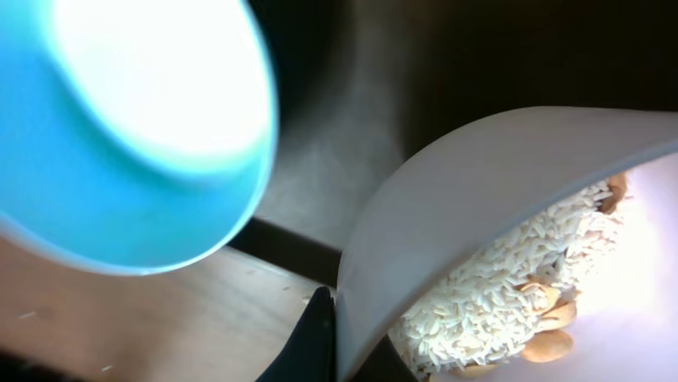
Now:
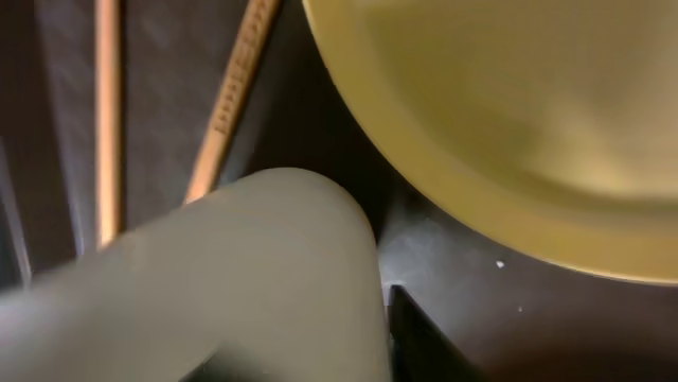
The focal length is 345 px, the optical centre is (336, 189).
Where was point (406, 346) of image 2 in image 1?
on the gripper
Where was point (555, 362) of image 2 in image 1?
out of view
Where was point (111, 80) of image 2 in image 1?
out of view
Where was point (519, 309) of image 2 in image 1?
out of view
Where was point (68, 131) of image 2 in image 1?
out of view
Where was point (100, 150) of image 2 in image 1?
out of view
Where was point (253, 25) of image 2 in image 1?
out of view
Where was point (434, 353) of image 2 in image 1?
on the gripper
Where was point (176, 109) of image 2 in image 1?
out of view
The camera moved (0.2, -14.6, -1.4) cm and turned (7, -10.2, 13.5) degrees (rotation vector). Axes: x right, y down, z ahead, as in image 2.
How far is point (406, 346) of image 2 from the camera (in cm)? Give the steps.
Same point in image 1: it moves with the camera, so can't triangulate
Estimated depth ~ 6.3 cm
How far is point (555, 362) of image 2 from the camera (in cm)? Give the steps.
Same point in image 1: out of view, so can't triangulate
Estimated depth ~ 12.4 cm
